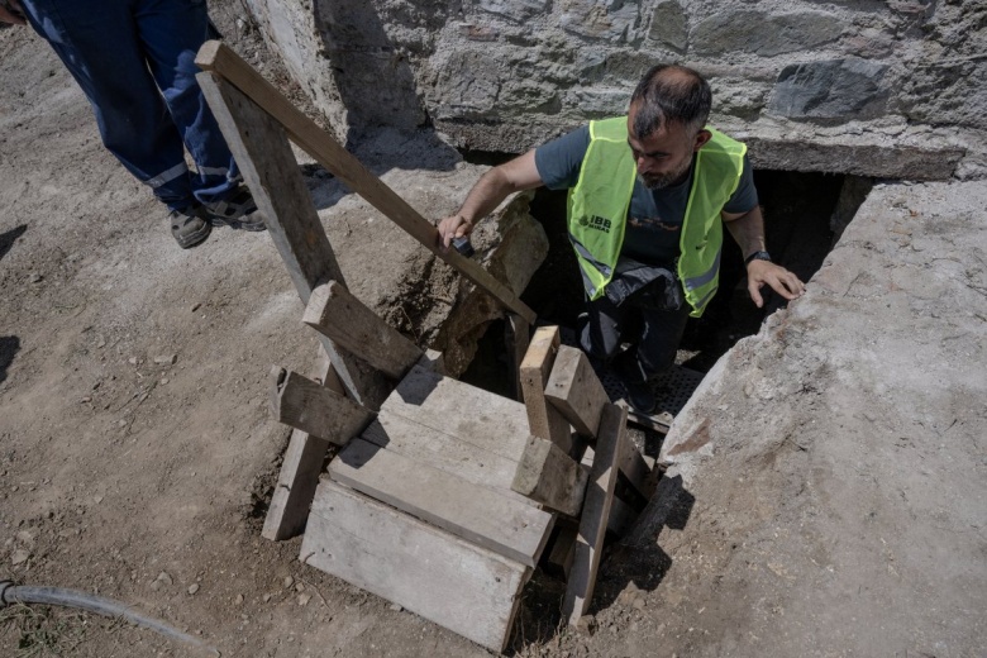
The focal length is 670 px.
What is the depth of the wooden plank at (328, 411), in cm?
202.9
